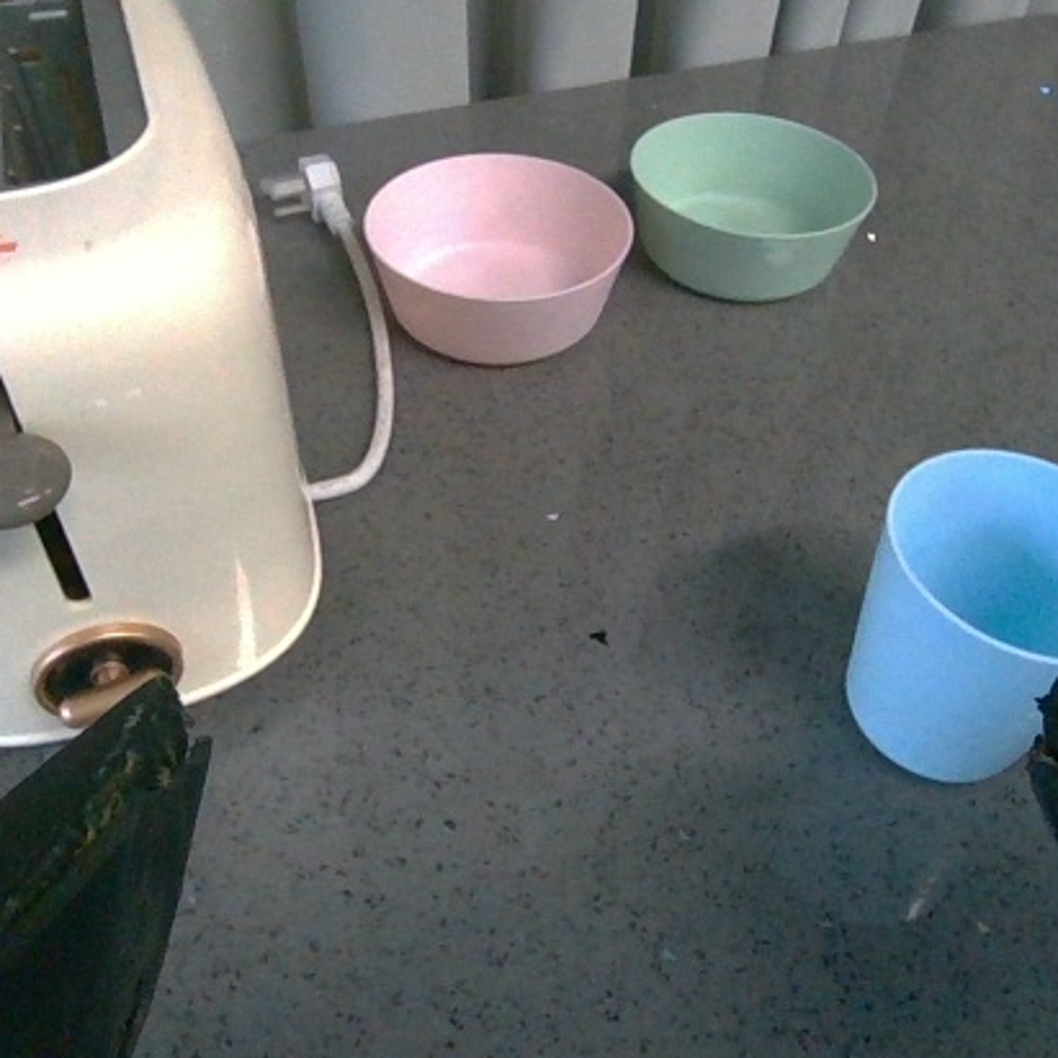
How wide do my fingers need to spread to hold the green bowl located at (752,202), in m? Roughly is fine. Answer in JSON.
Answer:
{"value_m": 0.11}
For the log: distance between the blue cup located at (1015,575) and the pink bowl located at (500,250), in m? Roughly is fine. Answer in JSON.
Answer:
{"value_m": 0.28}
